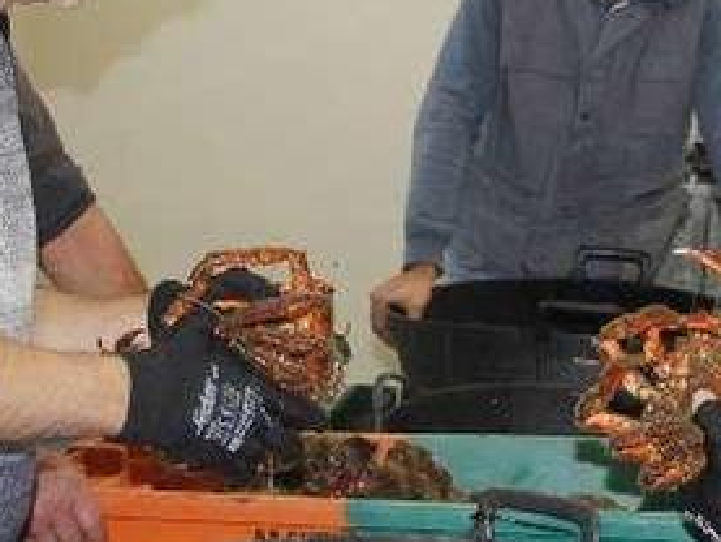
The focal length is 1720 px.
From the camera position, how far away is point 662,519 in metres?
2.07

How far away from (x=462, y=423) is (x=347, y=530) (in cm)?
75

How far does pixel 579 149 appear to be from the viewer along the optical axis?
3.75m

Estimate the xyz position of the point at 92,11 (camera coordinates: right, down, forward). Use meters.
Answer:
(-0.92, -0.89, 6.02)

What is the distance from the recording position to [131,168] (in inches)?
239

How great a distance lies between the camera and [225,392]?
64.1 inches

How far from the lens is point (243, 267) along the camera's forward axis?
7.75 ft

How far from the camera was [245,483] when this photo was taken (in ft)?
8.08

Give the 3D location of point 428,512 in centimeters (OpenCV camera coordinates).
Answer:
(8, 30, 209)

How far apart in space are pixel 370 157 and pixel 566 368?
3105 millimetres

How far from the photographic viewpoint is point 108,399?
1547 millimetres

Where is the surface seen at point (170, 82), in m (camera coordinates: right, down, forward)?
(-0.66, -0.65, 6.02)

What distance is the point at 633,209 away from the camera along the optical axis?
3787mm

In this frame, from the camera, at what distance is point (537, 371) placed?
2.91 metres
